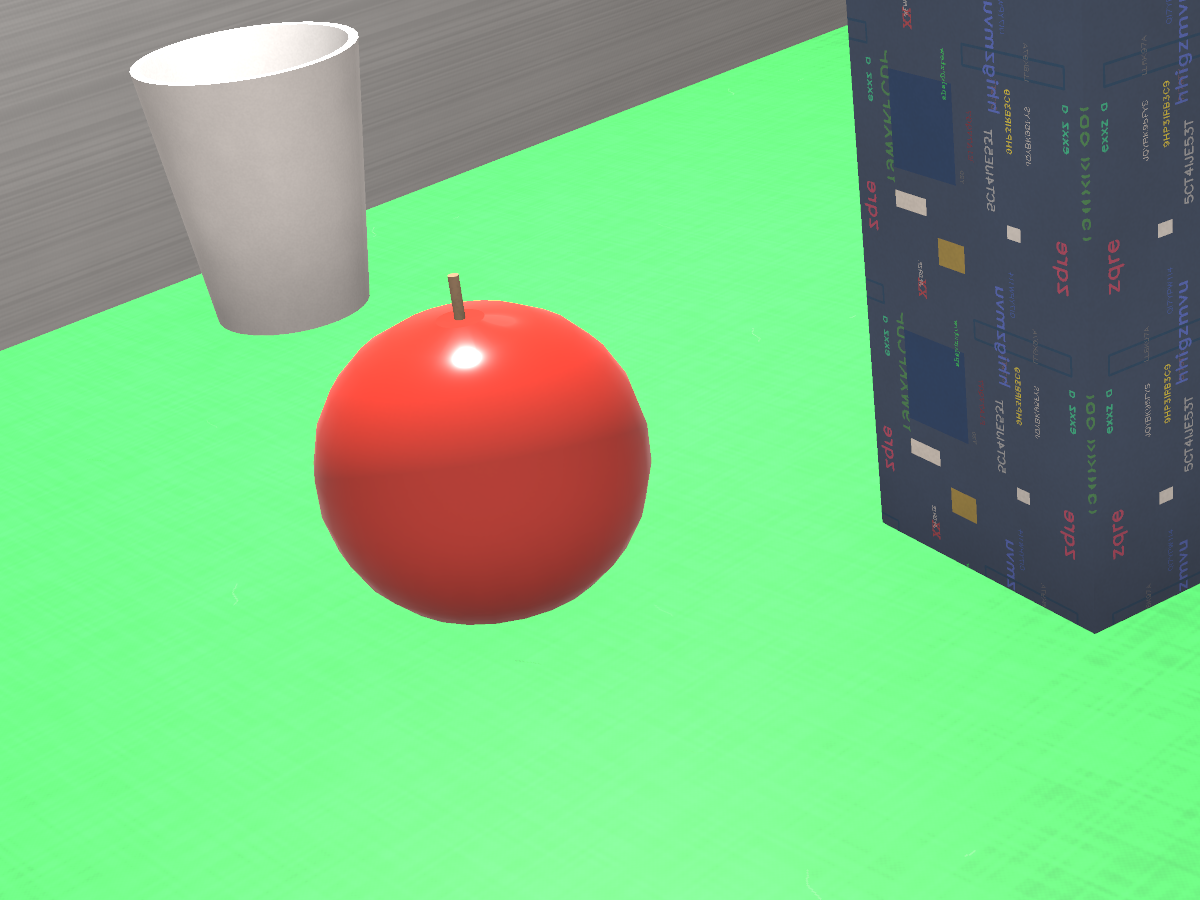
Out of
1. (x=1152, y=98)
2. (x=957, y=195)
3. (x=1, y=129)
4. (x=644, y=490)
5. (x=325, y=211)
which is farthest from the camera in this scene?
(x=1, y=129)

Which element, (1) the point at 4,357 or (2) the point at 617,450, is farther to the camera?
(1) the point at 4,357

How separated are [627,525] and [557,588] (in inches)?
0.83

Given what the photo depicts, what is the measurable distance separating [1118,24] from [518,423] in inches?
5.65

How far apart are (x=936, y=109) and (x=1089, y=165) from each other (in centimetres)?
4.3

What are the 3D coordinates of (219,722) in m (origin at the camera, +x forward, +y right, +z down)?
(0.447, -0.082, 0.059)

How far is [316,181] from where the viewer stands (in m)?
0.634

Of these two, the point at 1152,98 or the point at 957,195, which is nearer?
the point at 1152,98

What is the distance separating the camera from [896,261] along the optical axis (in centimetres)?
45.3

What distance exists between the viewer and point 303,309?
652mm

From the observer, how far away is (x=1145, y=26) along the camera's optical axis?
1.277ft

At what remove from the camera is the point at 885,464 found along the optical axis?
48.3 centimetres

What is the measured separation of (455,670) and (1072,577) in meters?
0.135

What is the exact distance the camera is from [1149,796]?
0.384 metres

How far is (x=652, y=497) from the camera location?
1.706ft

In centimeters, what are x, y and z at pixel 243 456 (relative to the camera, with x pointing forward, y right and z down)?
(57.3, -9.9, 0.2)

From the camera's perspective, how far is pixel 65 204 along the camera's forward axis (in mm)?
868
